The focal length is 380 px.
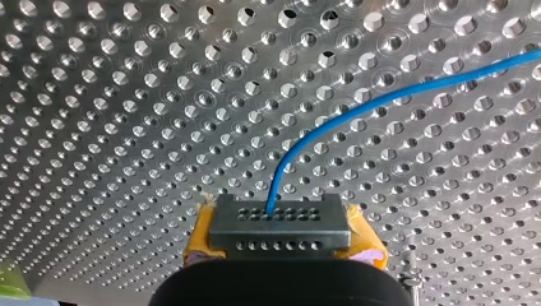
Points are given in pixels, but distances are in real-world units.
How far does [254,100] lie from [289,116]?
0.073 ft

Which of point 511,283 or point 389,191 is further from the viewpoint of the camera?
point 511,283

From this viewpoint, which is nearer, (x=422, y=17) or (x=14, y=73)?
(x=422, y=17)

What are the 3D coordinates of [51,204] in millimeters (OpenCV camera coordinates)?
(-193, 36, 338)

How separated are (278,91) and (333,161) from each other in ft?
0.20

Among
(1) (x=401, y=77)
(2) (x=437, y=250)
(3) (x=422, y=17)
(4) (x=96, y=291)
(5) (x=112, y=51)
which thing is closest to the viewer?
(3) (x=422, y=17)

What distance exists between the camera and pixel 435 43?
0.18 m

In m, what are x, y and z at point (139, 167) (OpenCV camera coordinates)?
(-0.097, 0.003, 0.281)

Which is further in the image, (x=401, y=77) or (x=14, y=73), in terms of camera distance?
(x=14, y=73)

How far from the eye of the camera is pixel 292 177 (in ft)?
0.85

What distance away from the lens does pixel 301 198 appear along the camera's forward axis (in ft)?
0.90

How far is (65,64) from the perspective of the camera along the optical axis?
0.23 m

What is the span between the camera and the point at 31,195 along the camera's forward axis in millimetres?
333

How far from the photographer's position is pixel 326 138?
231 mm

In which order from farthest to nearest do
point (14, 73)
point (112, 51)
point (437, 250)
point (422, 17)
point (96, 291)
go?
point (96, 291)
point (437, 250)
point (14, 73)
point (112, 51)
point (422, 17)

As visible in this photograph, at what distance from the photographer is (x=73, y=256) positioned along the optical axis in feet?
1.31

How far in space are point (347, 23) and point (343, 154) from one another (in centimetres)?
8.3

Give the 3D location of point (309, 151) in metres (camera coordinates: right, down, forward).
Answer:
(0.023, -0.008, 0.240)

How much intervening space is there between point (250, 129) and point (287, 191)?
0.06 metres

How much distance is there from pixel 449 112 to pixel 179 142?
0.540ft

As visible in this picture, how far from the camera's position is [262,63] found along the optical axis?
20.3 cm

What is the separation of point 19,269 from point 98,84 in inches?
13.12

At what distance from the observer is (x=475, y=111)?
20.1 centimetres
